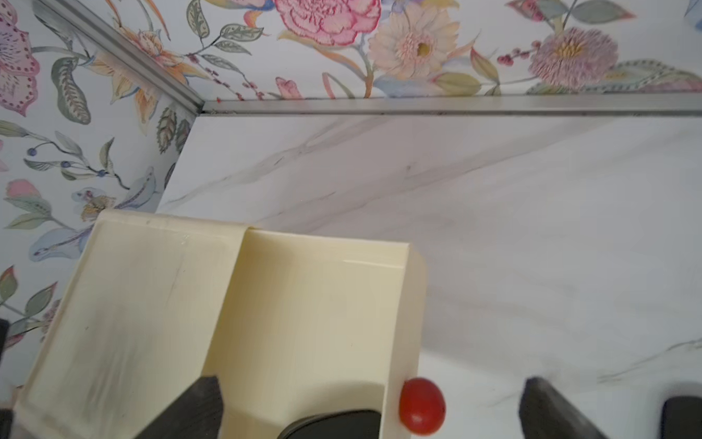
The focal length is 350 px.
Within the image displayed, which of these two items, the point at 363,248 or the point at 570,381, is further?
the point at 570,381

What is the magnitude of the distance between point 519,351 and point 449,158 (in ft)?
0.76

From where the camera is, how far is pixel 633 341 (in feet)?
1.05

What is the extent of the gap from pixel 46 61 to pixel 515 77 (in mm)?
722

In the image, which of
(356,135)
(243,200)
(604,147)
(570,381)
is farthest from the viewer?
(243,200)

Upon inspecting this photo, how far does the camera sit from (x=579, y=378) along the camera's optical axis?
0.33 metres

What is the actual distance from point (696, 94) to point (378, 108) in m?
0.40

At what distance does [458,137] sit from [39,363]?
1.623 ft

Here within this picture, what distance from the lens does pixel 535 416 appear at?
0.09 meters

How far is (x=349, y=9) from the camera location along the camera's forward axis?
43.3cm

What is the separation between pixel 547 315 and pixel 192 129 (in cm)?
71.4

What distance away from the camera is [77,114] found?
0.62 metres

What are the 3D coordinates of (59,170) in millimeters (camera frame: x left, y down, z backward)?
(494, -79, -618)

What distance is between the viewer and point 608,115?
0.40 m

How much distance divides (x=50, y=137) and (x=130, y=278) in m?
0.45

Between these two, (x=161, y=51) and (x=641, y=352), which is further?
(x=161, y=51)

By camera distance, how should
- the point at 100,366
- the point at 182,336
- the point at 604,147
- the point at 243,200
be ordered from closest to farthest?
the point at 182,336 → the point at 100,366 → the point at 604,147 → the point at 243,200

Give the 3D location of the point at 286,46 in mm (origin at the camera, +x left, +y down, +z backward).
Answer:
(99, -249, -533)

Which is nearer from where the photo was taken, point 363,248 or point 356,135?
point 363,248

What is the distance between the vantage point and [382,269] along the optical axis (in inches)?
11.50

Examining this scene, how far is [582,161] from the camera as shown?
38.5 centimetres

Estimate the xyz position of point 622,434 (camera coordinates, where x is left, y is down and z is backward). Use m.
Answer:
(-0.241, 0.176, -0.305)

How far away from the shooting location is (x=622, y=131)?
37.4 centimetres
